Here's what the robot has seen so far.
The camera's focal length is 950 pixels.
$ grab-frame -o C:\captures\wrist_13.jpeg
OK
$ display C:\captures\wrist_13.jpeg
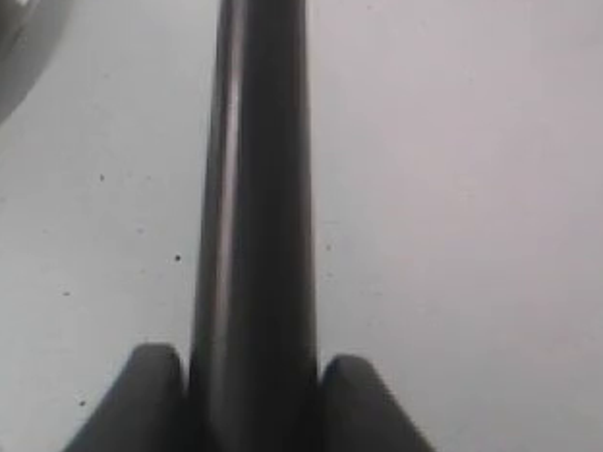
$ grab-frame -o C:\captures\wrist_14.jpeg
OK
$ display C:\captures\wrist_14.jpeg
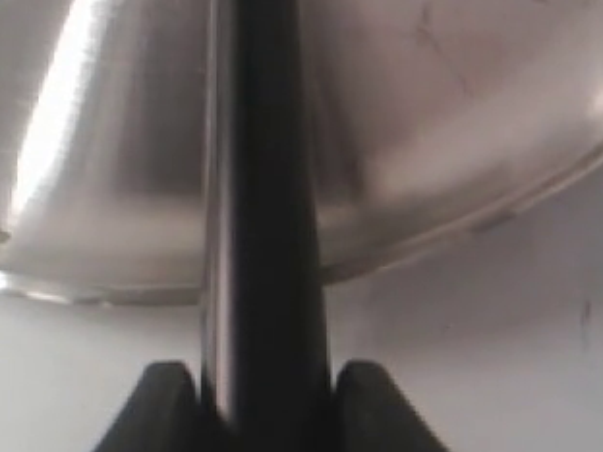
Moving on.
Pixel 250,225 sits 124 millimeters from the camera.
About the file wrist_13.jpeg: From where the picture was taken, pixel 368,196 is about 363 millimeters away.
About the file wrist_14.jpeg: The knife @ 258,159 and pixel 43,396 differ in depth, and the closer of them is the knife @ 258,159.
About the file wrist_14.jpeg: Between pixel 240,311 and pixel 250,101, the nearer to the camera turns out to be pixel 240,311.
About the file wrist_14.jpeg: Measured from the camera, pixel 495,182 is 180 millimeters away.
